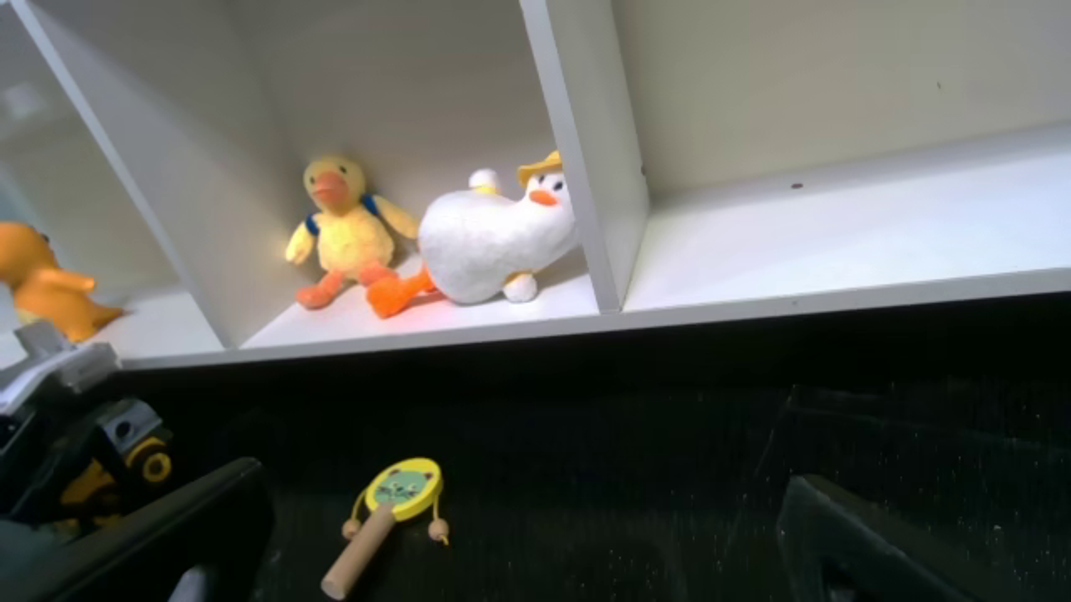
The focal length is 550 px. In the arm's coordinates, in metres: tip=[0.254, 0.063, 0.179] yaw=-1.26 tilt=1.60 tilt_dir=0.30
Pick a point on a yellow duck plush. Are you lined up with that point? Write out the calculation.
Yellow duck plush: pixel (343, 231)
Spot straight below the gripper: below the picture
Gap right in the picture ≈ -0.183 m
Gap up in the picture ≈ 0.369 m
Picture right, in the arm's axes = (cos(yaw), sin(yaw)) = (cos(-1.26), sin(-1.26)) = (0.306, -0.952)
Picture up, in the arm's axes = (-sin(yaw), cos(yaw)) = (0.952, 0.306)
Move = gap right × picture right + gap up × picture up = -0.183 × (0.306, -0.952) + 0.369 × (0.952, 0.306) = (0.295, 0.287) m
Target = tip + move = (0.254, 0.063) + (0.295, 0.287) = (0.549, 0.350) m
Length of the move = √(0.295² + 0.287²) = 0.412 m
Lined up (within 0.02 m)? 0.412 ≥ 0.02, so no
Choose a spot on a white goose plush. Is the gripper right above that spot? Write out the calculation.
White goose plush: pixel (492, 236)
Spot straight below the gripper: below the picture
Gap right in the picture ≈ -0.040 m
Gap up in the picture ≈ 0.257 m
Picture right, in the arm's axes = (cos(yaw), sin(yaw)) = (cos(-1.26), sin(-1.26)) = (0.306, -0.952)
Picture up, in the arm's axes = (-sin(yaw), cos(yaw)) = (0.952, 0.306)
Move = gap right × picture right + gap up × picture up = -0.040 × (0.306, -0.952) + 0.257 × (0.952, 0.306) = (0.232, 0.117) m
Target = tip + move = (0.254, 0.063) + (0.232, 0.117) = (0.486, 0.180) m
Length of the move = √(0.232² + 0.117²) = 0.260 m
Lined up (within 0.02 m)? 0.260 ≥ 0.02, so no
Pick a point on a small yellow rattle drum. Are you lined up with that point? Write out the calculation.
Small yellow rattle drum: pixel (399, 494)
Spot straight below the gripper: below the picture
Gap right in the picture ≈ -0.135 m
Gap up in the picture ≈ 0.176 m
Picture right, in the arm's axes = (cos(yaw), sin(yaw)) = (cos(-1.26), sin(-1.26)) = (0.306, -0.952)
Picture up, in the arm's axes = (-sin(yaw), cos(yaw)) = (0.952, 0.306)
Move = gap right × picture right + gap up × picture up = -0.135 × (0.306, -0.952) + 0.176 × (0.952, 0.306) = (0.126, 0.182) m
Target = tip + move = (0.254, 0.063) + (0.126, 0.182) = (0.380, 0.245) m
Length of the move = √(0.126² + 0.182²) = 0.221 m
Lined up (within 0.02 m)? 0.221 ≥ 0.02, so no
